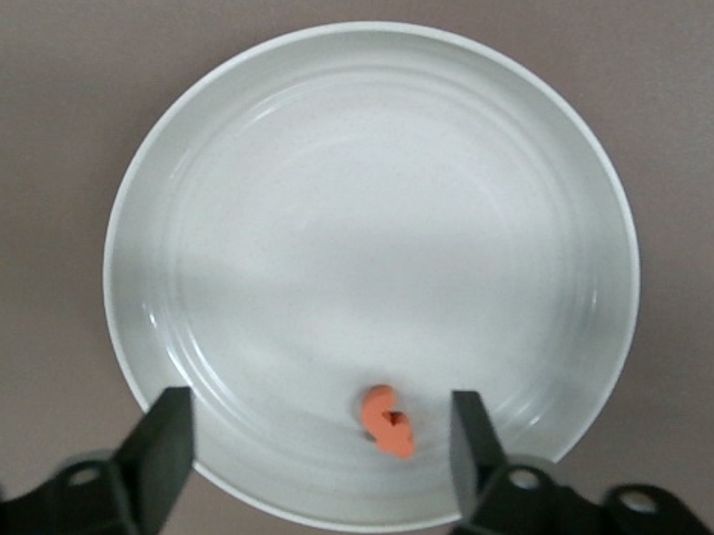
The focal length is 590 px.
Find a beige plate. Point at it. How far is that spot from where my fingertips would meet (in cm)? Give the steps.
Where the fingertips would meet: at (325, 416), depth ≈ 16.4 cm
Beige plate: at (178, 138), depth ≈ 21.6 cm
Forward = object depth − fingertip depth = 21.6 − 16.4 = 5.2 cm
Right of the fingertips ≈ -5.7 cm
Down from the fingertips ≈ -8.3 cm
Distance = √(forward² + right² + down²) = √(5.2² + (-5.7)² + (-8.3)²) = 11.3 cm
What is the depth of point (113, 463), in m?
0.117
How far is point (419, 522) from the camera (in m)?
0.237
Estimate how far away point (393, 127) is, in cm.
22.6
